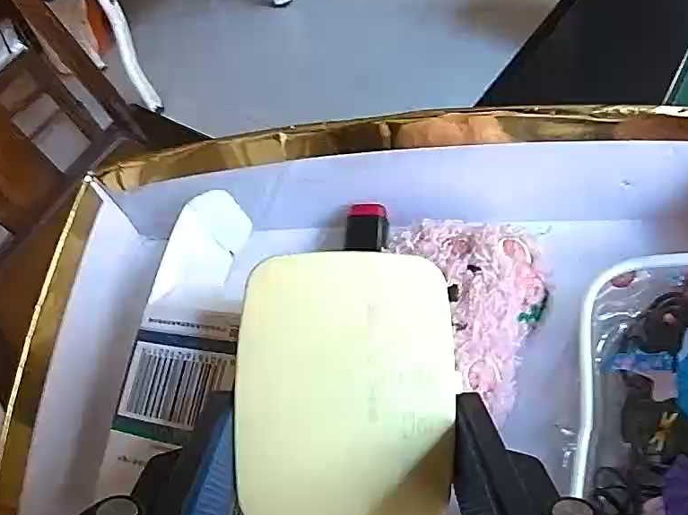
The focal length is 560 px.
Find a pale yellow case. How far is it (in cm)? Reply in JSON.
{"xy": [346, 382], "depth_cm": 10.6}
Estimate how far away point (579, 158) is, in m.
0.14
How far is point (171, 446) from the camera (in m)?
0.13
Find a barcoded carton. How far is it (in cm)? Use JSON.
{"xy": [181, 358], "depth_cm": 13.8}
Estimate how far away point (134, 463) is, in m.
0.13
